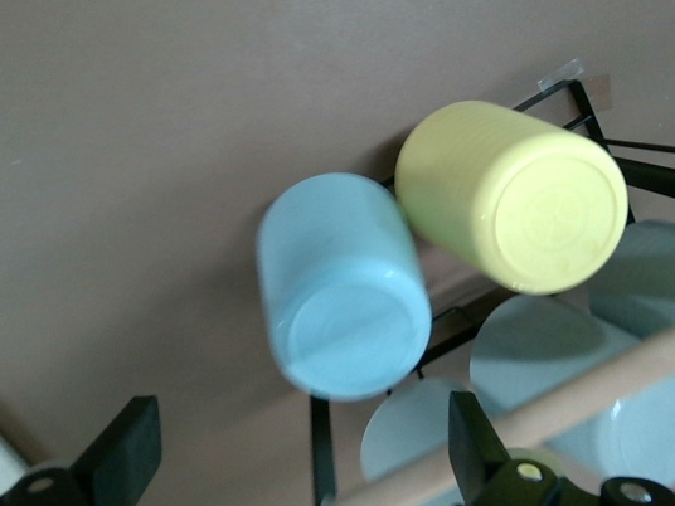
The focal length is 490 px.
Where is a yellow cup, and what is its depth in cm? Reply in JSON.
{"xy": [509, 195], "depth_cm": 16.2}
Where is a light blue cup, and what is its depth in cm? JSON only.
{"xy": [341, 287], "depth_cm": 16.8}
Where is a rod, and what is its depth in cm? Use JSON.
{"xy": [635, 371], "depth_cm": 16.8}
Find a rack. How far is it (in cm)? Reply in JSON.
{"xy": [323, 456], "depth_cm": 21.2}
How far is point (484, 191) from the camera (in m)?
0.16
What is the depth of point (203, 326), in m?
0.34
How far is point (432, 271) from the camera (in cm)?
34.2
